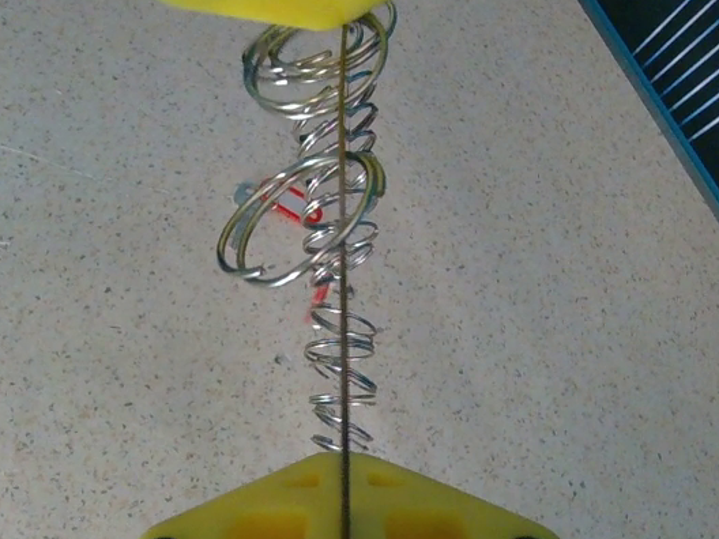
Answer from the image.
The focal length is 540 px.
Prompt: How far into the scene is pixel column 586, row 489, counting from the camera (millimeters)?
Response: 360 millimeters or so.

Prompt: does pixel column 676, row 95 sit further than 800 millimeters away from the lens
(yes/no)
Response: No.

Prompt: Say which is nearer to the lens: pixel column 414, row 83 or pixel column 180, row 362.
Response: Pixel column 180, row 362 is nearer the lens.

